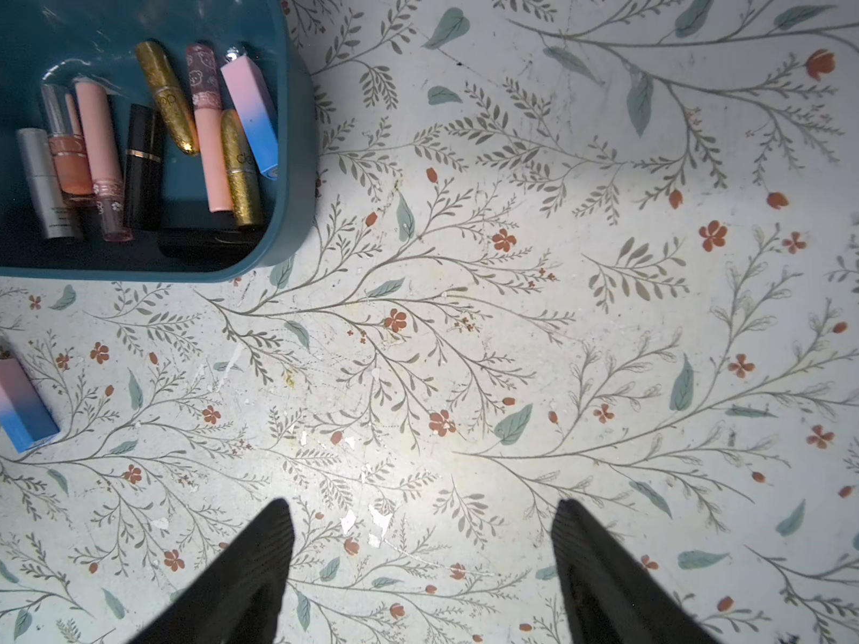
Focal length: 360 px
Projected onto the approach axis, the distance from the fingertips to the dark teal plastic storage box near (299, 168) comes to 16.4 cm.
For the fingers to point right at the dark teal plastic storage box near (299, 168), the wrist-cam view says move up.
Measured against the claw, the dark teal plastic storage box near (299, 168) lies left.
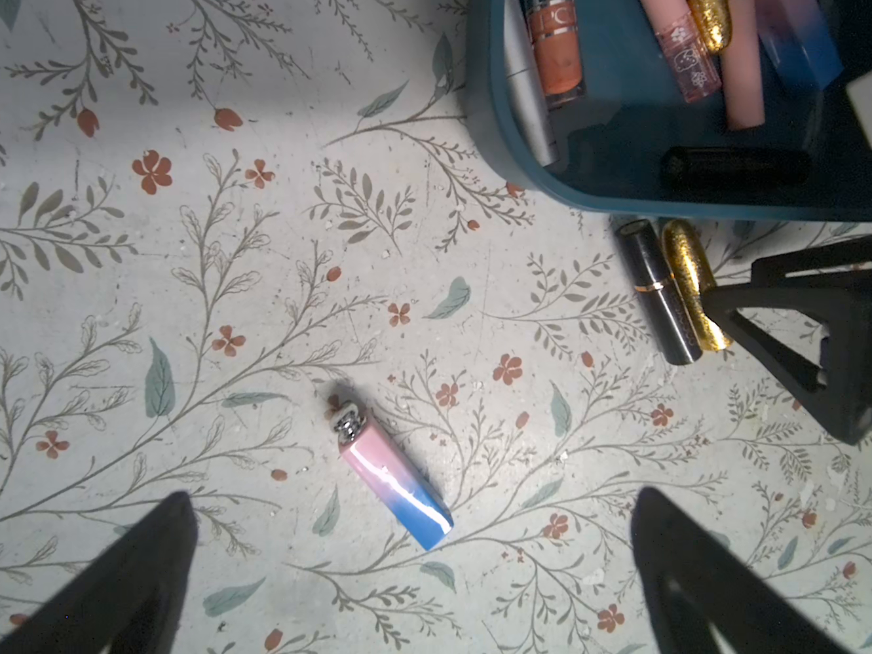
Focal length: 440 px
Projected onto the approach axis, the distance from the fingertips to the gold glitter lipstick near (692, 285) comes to 14.1 cm.
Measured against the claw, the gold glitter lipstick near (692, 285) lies right.
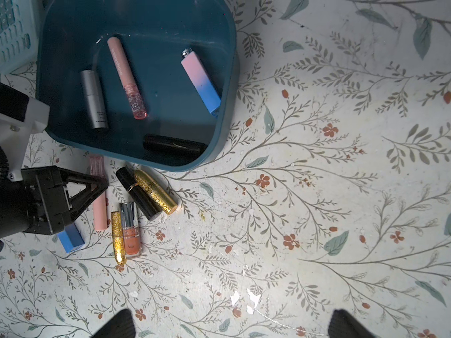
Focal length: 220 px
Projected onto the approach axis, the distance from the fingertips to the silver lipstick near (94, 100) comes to 25.7 cm.
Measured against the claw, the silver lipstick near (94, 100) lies left.
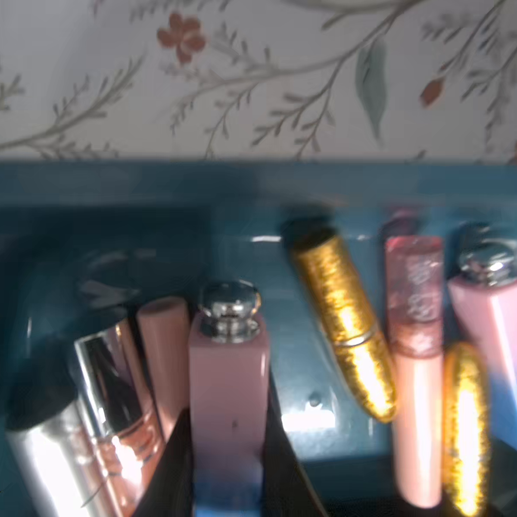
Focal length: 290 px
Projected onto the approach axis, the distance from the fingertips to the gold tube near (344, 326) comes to 1.5 cm.
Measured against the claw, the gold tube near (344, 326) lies right.
